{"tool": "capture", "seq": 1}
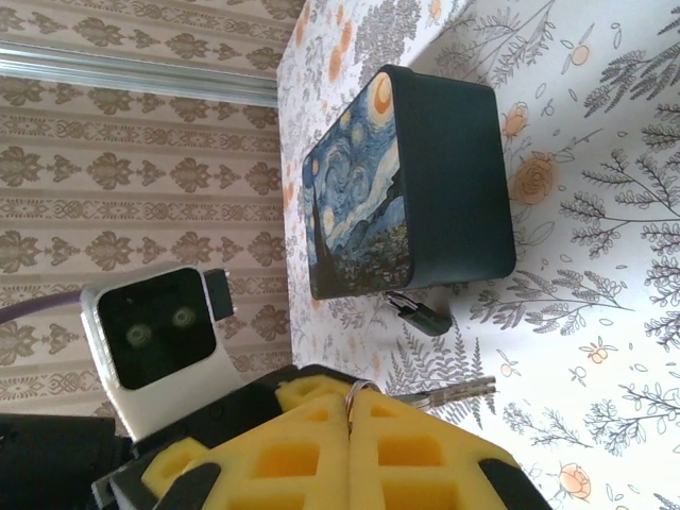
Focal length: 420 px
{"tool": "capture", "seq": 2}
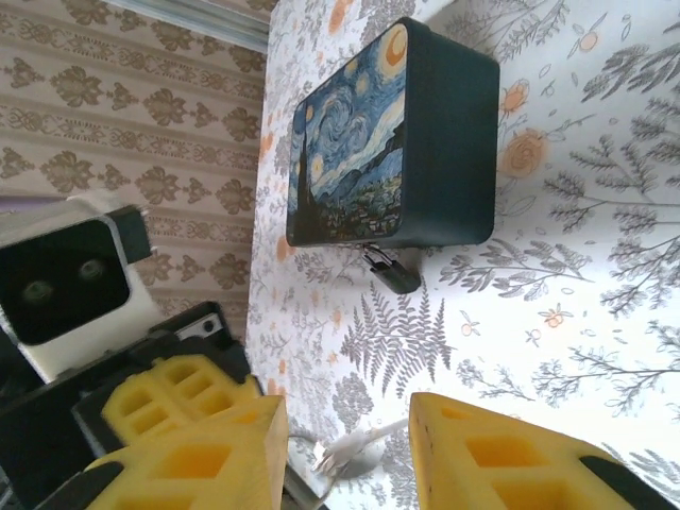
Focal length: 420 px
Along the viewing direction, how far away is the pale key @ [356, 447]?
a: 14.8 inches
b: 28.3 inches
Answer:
a
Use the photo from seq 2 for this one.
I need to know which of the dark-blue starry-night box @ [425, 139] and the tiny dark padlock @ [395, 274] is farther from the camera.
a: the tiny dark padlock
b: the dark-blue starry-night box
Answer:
a
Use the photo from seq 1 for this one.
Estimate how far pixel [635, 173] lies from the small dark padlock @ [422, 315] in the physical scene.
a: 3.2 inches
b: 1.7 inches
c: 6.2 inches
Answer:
c
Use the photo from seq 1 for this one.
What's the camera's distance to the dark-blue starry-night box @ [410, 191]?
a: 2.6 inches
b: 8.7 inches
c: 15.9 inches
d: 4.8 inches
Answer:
b
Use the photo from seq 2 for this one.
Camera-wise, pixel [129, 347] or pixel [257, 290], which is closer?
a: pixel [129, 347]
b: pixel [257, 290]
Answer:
a
